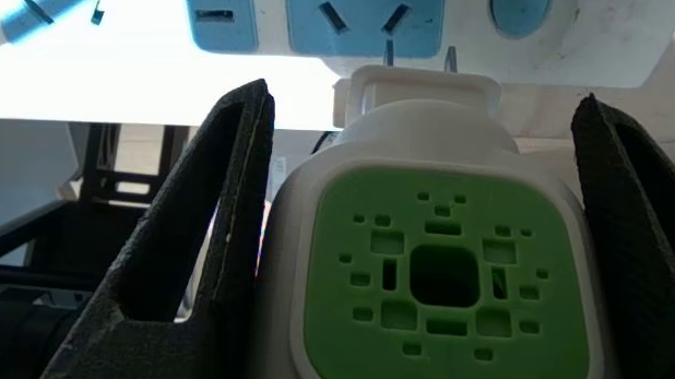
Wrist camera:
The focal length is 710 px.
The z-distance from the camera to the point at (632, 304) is 8 cm.
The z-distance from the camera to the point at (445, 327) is 8 cm.
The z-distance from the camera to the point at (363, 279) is 9 cm.
